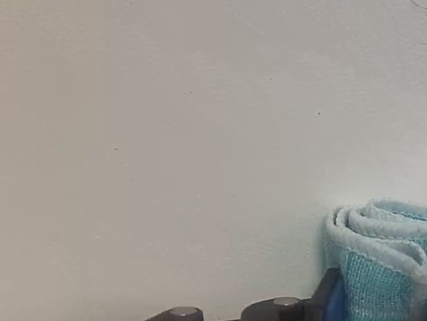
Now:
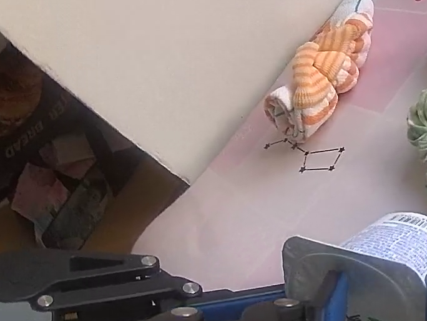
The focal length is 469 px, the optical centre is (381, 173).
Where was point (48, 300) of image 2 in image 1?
out of view
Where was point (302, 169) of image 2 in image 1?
out of view
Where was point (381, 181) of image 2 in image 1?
out of view
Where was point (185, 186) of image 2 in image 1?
out of view
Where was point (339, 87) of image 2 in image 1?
out of view
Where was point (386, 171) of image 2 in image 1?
out of view
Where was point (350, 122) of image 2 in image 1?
out of view
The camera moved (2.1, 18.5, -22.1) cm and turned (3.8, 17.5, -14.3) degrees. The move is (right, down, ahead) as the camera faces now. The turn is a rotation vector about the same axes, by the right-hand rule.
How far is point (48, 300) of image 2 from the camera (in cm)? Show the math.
Same point in image 1: out of view, so can't triangulate
Estimated depth ≈ 15.0 cm
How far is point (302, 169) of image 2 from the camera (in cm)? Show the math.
Same point in image 1: out of view, so can't triangulate
Estimated depth ≈ 33.1 cm
